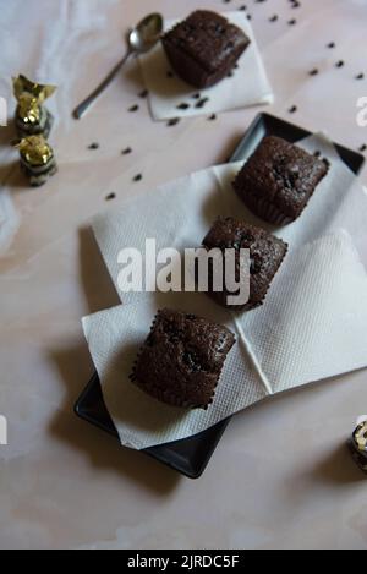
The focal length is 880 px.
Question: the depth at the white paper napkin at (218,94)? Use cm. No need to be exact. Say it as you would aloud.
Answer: seventy-four centimetres

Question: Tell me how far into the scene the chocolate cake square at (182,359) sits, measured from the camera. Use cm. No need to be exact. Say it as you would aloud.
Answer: sixty-two centimetres

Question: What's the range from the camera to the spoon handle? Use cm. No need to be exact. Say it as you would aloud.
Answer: seventy-four centimetres

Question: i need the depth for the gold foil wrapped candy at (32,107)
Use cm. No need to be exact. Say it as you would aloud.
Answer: sixty-nine centimetres

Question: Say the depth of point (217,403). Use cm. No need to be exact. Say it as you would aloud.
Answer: sixty-three centimetres

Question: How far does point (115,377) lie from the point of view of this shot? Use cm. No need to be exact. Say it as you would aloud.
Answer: sixty-three centimetres

